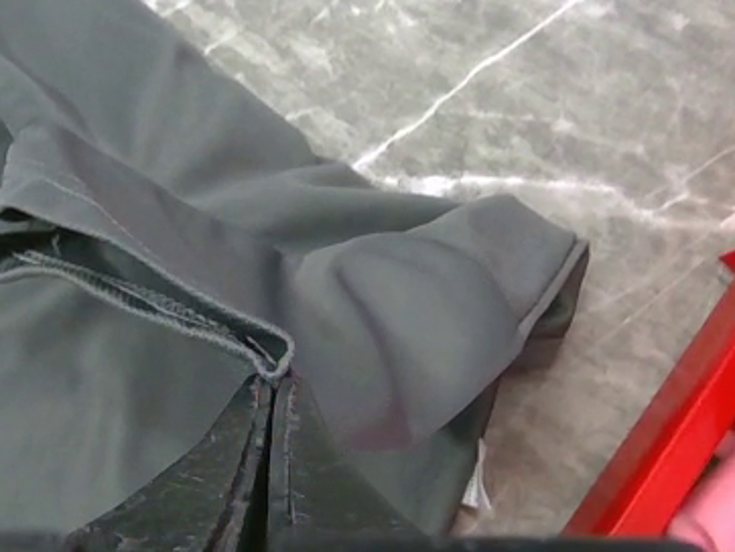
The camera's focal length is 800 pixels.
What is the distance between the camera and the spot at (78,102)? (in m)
0.318m
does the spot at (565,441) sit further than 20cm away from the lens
yep
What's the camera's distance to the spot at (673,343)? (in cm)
34.2cm
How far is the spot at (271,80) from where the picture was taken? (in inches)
13.3in
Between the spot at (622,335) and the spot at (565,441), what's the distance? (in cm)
5.1cm
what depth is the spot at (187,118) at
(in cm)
32.1cm
